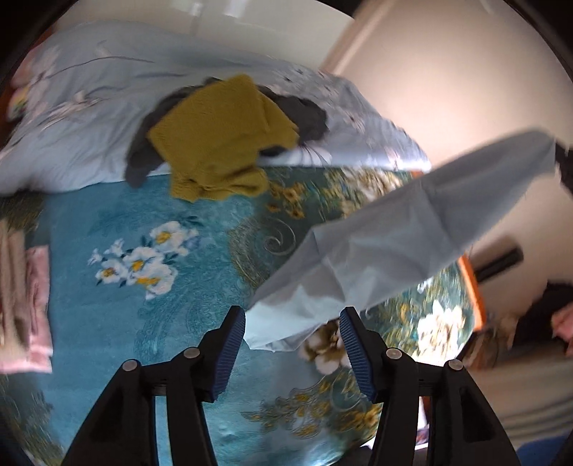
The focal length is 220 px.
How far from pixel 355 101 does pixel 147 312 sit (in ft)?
3.568

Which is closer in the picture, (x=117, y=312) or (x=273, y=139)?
(x=117, y=312)

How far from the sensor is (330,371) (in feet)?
1.216

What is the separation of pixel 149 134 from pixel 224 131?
0.155m

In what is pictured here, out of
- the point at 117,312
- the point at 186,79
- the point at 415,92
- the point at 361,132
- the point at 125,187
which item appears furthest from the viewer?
the point at 415,92

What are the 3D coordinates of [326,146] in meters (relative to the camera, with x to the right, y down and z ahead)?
(0.105, -0.294, 0.585)

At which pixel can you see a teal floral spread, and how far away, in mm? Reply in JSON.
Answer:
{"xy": [107, 305], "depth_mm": 275}

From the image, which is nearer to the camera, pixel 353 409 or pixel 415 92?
pixel 353 409

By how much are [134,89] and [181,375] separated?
0.690 m

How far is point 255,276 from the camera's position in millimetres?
405

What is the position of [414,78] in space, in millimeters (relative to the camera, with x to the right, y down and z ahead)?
(972, -1318, 1120)

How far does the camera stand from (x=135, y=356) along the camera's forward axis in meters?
0.263

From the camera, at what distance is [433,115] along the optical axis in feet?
3.796

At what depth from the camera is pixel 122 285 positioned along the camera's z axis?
301 millimetres

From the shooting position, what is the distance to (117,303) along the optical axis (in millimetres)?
285

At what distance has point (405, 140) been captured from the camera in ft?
2.768

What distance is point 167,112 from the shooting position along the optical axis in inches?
13.74

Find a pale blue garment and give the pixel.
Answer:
(394,243)

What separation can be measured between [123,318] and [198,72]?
78.2cm
